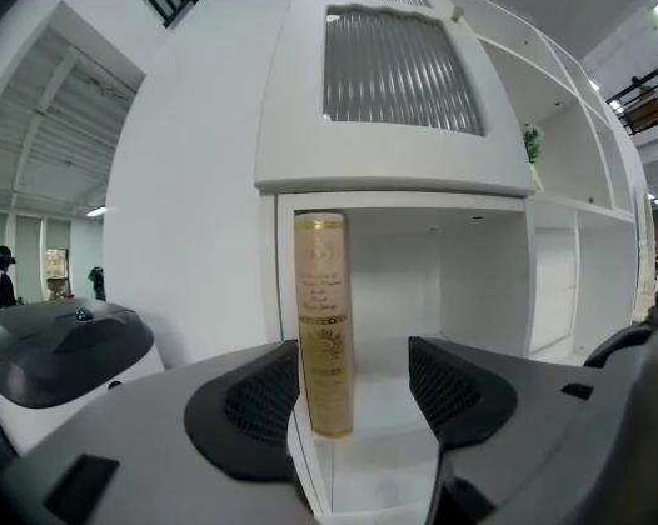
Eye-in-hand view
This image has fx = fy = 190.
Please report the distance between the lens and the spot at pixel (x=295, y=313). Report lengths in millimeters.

162 millimeters.

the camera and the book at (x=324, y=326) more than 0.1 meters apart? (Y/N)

Y.

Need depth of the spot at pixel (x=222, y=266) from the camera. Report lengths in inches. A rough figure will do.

20 inches.

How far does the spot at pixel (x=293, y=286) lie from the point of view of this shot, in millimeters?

162 millimeters.

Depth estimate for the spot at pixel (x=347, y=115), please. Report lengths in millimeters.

146 millimeters.

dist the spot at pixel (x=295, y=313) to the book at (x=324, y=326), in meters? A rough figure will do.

0.03 meters.

